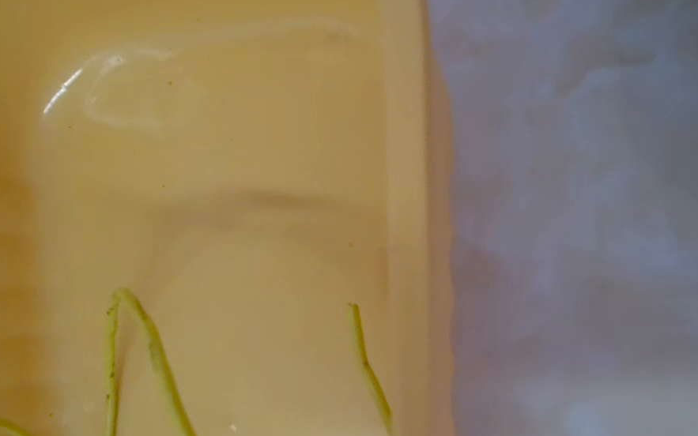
What's the depth to the spot at [333, 186] (millimeters)? A rough figure will do. Digits only.
Answer:
158
What's the depth to the spot at [308, 173] (millimeters)? A rough figure will do. Digits only.
Answer:
161
What's the depth to the spot at [284, 155] (millimeters)? A rough figure will do. Digits only.
Answer:
164
What's the depth to the spot at [326, 67] (millimeters)? A rough figure will do. Digits only.
Answer:
160
What's the depth to the spot at [354, 287] (millimeters)? A rough figure will do. Digits only.
Answer:
154
